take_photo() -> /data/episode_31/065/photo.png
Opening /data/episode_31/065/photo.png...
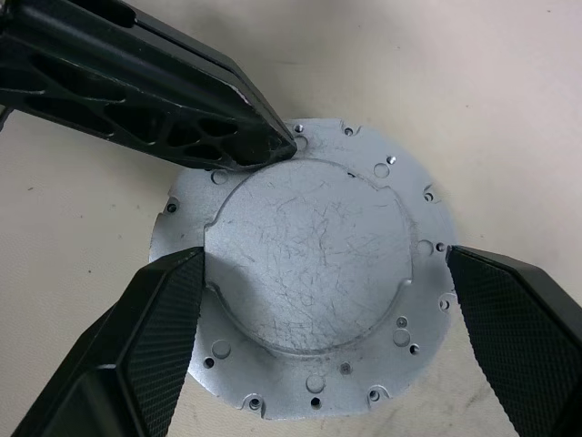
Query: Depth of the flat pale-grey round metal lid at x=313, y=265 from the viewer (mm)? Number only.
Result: 97
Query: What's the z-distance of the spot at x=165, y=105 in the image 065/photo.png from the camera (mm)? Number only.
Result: 78
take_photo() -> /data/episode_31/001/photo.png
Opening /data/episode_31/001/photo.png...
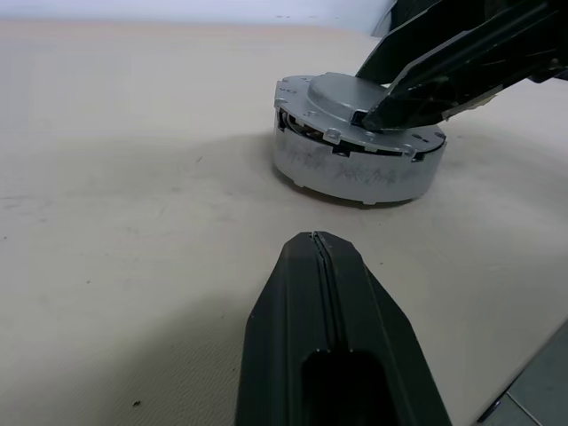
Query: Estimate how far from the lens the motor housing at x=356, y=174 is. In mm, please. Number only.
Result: 151
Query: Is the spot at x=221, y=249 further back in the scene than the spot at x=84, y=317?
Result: Yes
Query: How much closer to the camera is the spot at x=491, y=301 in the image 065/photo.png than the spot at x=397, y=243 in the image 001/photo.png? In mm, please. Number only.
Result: 65
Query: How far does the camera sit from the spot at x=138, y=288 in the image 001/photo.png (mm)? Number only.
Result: 108
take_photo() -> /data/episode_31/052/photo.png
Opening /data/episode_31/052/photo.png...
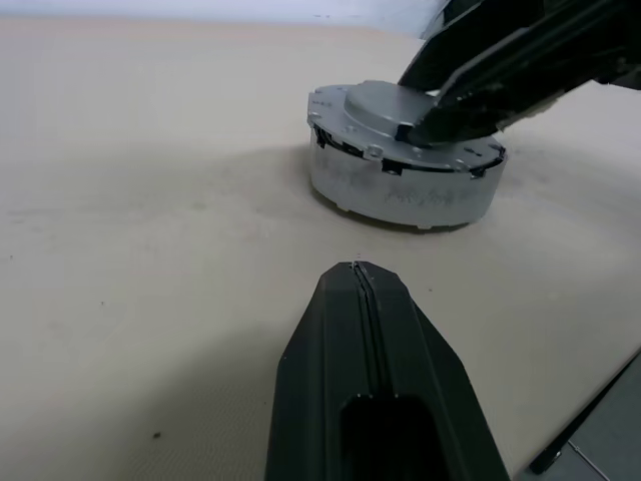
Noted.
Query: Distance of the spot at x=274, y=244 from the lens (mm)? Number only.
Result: 146
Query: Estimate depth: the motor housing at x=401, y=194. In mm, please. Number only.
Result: 159
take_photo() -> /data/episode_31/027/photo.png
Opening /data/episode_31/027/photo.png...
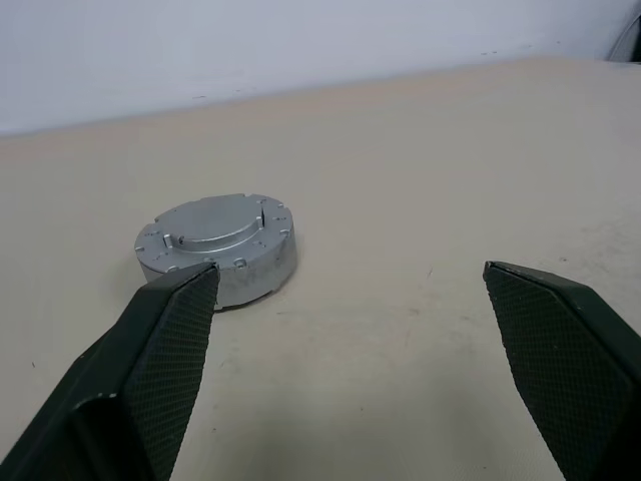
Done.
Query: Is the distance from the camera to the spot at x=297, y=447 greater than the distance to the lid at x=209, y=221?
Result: No
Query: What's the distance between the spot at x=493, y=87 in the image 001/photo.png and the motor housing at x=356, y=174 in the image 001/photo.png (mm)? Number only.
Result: 58
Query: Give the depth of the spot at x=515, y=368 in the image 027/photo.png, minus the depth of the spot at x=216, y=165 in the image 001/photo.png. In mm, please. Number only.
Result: -86
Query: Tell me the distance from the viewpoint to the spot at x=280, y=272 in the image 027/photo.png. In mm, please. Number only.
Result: 192
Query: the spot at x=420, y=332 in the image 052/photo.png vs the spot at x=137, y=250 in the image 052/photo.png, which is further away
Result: spot at x=137, y=250 in the image 052/photo.png
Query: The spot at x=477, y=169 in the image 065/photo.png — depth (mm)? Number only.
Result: 147
